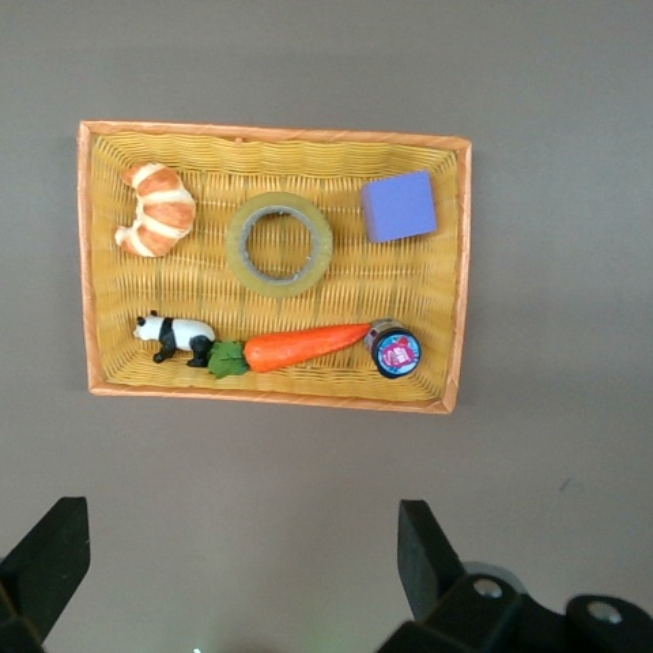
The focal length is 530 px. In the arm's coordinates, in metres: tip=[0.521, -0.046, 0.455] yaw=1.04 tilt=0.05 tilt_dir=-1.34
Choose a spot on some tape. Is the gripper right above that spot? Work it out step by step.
Tape: at (264, 204)
Spot straight below the gripper: (280, 341)
Error right in the image ≈ -0.013 m
Error up in the image ≈ 0.148 m
Image right, in the arm's axes = (cos(yaw), sin(yaw)) = (cos(1.04), sin(1.04)) = (0.506, 0.862)
Image up, in the arm's axes = (-sin(yaw), cos(yaw)) = (-0.862, 0.506)
Move = error right × image right + error up × image up = -0.013 × (0.506, 0.862) + 0.148 × (-0.862, 0.506) = (-0.134, 0.064) m
New position = tip + move = (0.521, -0.046) + (-0.134, 0.064) = (0.387, 0.018) m
Length of the move = √((-0.134)² + 0.064²) = 0.148 m
Lined up (within 0.02 m)? 0.148 ≥ 0.02, so no
